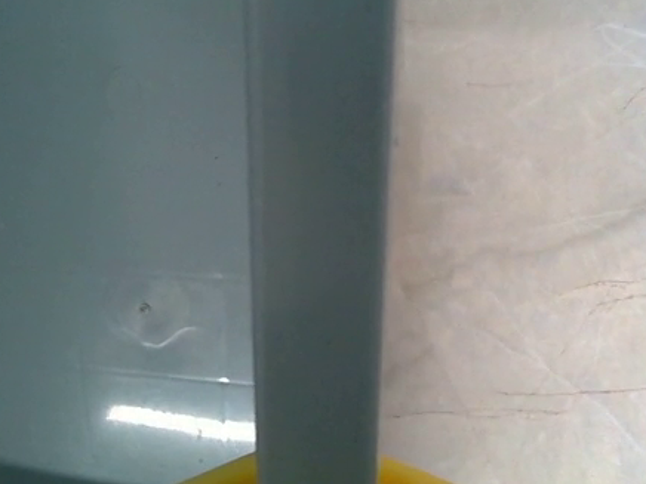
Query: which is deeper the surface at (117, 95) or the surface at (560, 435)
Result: The surface at (560, 435).
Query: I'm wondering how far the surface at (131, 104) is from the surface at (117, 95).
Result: Approximately 5 millimeters.
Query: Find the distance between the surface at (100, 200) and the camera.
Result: Approximately 173 millimeters.
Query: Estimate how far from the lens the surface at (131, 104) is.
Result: Approximately 165 millimeters.
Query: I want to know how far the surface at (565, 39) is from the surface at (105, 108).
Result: Approximately 133 millimeters.
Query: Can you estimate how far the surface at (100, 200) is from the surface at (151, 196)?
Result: Approximately 17 millimeters.
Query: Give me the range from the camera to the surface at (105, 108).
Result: Approximately 166 millimeters.
